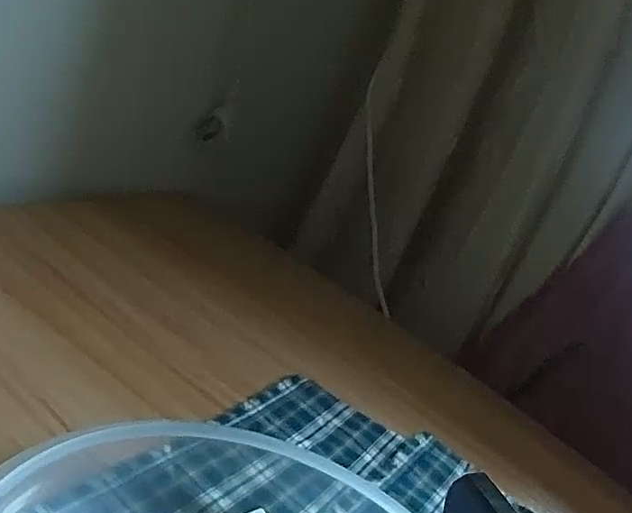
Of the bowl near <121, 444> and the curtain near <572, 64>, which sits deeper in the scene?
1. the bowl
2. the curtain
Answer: 2
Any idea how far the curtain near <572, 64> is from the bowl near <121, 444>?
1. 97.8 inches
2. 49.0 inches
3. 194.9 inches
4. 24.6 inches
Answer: 4
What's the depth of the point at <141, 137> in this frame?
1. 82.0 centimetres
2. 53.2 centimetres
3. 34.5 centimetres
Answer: 2
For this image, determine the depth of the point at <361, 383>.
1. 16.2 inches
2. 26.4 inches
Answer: 1
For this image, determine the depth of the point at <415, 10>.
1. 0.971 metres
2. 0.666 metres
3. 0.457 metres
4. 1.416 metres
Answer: 2
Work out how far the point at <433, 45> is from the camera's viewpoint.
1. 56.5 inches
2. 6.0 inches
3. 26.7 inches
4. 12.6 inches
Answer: 3
